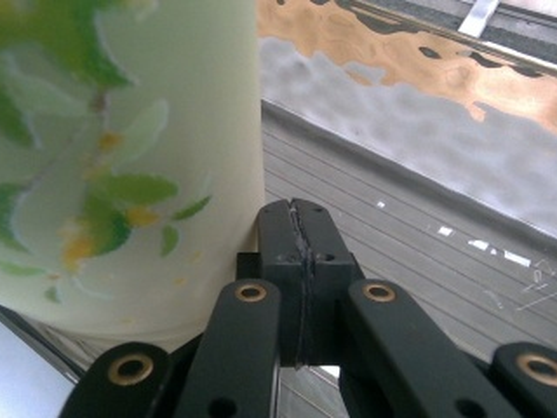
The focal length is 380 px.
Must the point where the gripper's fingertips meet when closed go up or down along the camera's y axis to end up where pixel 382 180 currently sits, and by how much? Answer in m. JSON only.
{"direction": "up", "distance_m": 0.021}

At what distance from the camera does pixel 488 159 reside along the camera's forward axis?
0.548 ft

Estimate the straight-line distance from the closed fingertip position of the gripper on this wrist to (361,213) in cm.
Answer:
8.1

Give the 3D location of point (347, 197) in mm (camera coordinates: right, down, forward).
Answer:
(33, -6, 188)

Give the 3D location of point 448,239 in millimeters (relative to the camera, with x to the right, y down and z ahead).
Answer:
(78, 14, 179)

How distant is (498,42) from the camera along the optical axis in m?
1.210

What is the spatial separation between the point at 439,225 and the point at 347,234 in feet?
0.144

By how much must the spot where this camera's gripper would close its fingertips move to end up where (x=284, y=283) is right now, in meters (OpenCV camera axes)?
(-0.001, 0.009, -0.033)

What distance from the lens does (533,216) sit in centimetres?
17.7

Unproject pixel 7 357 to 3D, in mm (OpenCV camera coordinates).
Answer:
(-111, 61, 148)

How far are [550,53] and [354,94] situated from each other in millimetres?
1351

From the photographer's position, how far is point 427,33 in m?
0.139

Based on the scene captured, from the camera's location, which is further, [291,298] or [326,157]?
[326,157]

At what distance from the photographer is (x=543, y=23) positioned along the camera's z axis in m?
1.255

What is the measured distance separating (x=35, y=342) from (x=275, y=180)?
0.422ft

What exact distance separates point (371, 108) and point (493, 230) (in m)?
0.080

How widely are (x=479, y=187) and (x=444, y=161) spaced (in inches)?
0.80

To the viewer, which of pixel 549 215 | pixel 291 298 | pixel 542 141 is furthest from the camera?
pixel 549 215

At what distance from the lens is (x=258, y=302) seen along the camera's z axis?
6.9 cm

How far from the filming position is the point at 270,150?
0.657ft

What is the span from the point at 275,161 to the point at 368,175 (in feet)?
0.156

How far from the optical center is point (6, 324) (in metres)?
0.154

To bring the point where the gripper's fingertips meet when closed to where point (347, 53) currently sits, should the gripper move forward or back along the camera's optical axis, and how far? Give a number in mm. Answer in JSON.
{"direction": "forward", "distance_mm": 50}

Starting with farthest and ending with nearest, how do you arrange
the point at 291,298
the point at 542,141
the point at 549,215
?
the point at 549,215 → the point at 542,141 → the point at 291,298

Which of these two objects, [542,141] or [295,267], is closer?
[295,267]

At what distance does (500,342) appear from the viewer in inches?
6.20

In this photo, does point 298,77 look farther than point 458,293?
Yes
